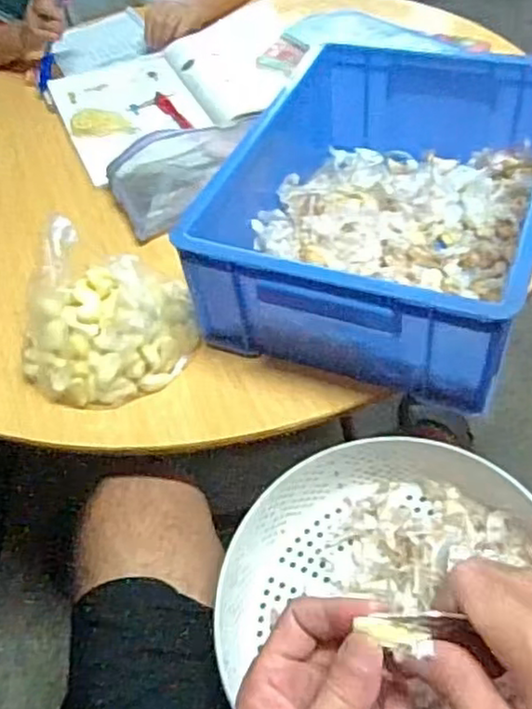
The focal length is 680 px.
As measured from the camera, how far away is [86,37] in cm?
113.5

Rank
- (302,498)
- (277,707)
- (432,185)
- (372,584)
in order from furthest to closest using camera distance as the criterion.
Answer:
(432,185), (302,498), (372,584), (277,707)

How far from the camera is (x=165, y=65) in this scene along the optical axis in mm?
990

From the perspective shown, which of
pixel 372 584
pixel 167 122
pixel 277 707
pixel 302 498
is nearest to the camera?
pixel 277 707

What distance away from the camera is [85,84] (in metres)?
0.977

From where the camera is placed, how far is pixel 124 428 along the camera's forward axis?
0.580 meters

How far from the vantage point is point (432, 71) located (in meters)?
0.693

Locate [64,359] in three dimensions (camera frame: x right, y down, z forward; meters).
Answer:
(-0.179, 0.004, 0.602)

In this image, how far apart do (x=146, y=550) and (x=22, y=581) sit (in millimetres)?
553

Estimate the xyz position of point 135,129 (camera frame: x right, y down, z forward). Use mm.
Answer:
(-170, -292, 876)

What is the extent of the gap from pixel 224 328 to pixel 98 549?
21.0 cm

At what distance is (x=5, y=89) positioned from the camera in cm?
100.2

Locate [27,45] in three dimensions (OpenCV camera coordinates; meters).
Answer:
(-0.350, -0.454, 0.984)

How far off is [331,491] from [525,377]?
2.505ft

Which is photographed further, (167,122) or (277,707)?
(167,122)

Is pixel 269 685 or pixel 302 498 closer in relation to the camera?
pixel 269 685

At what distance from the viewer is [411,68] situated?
2.281 ft

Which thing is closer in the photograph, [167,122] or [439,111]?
[439,111]

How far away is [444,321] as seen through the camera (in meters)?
0.478

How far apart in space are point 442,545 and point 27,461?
27.83 inches

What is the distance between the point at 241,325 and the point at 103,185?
0.346m

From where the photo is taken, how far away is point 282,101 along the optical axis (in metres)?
0.651

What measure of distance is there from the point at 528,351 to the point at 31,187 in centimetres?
89.1
